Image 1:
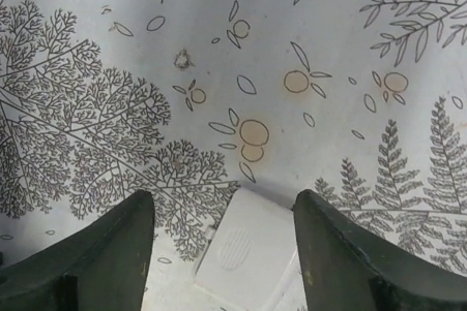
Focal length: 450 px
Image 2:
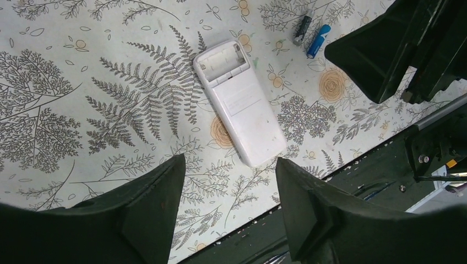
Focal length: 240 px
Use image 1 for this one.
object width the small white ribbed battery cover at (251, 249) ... 3.6 cm.
